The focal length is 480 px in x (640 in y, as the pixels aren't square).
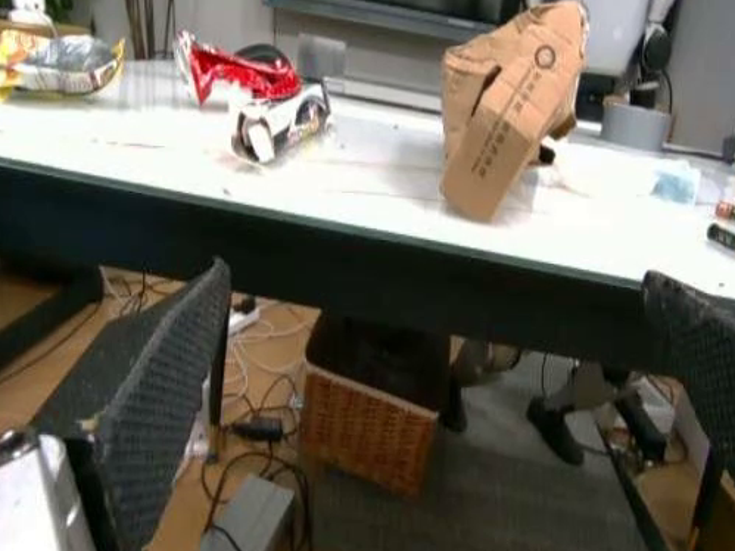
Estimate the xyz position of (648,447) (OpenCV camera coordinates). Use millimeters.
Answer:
(812, 371, 1336)

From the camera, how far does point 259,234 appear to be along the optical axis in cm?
27.2

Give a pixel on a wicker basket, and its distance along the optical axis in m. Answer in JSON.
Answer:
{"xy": [374, 432], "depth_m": 1.073}

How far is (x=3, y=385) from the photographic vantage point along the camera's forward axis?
1409 millimetres

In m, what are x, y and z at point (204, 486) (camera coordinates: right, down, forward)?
(-0.411, 0.398, 1.210)

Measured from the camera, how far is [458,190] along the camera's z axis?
294 mm

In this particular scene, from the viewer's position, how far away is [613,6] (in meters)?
0.977

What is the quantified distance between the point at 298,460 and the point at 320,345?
35.8 cm

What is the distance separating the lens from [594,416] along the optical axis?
1.490 meters

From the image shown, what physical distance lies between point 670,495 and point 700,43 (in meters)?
1.402

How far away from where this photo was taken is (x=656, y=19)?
1.027 metres

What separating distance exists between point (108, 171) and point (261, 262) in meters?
0.097

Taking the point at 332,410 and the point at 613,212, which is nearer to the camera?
the point at 613,212

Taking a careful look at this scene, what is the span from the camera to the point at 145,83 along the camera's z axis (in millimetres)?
554

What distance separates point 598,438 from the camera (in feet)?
4.494

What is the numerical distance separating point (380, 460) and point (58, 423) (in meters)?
1.066

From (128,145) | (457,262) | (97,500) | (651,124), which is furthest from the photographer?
(651,124)

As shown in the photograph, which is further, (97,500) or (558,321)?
(558,321)
